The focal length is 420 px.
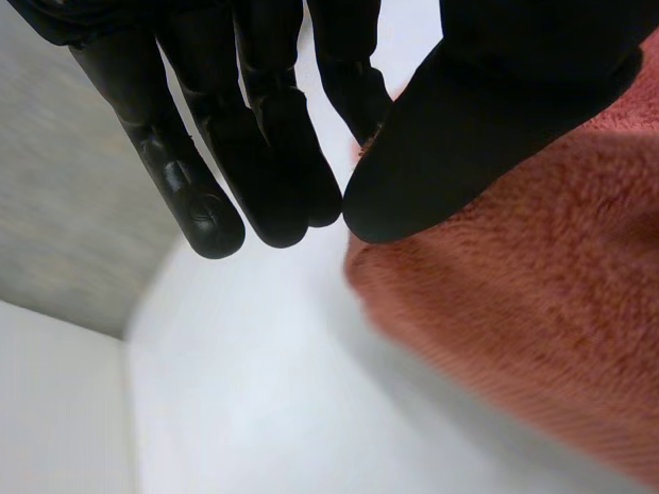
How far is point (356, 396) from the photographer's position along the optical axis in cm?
22.7

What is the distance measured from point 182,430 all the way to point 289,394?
147 millimetres

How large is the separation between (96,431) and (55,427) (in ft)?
0.124

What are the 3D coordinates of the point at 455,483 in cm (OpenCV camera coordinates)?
(5.1, 9.7, 16.8)

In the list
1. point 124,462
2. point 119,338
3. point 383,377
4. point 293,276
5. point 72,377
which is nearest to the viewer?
point 383,377

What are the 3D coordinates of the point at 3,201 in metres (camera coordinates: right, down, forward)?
(-0.418, -0.059, 0.529)

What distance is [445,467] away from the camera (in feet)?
0.569

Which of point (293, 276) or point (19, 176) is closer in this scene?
point (293, 276)

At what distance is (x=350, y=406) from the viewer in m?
0.227

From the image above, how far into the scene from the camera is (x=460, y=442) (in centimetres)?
17.4

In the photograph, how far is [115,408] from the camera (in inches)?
18.67

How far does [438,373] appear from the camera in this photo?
0.196 metres

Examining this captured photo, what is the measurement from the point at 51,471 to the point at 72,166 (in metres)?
0.374

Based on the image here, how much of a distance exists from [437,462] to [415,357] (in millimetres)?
50

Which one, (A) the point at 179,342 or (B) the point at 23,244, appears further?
(B) the point at 23,244

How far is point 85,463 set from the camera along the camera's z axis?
38.1 centimetres

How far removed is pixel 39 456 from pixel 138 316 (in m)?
0.272

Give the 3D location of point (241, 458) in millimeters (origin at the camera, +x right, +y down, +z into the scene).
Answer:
(-59, 143, 277)

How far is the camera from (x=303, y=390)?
0.859 feet

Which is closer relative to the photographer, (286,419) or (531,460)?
(531,460)

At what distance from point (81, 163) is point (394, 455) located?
554 millimetres

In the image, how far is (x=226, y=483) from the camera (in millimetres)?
277

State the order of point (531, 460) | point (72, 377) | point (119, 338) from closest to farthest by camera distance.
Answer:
point (531, 460) → point (72, 377) → point (119, 338)
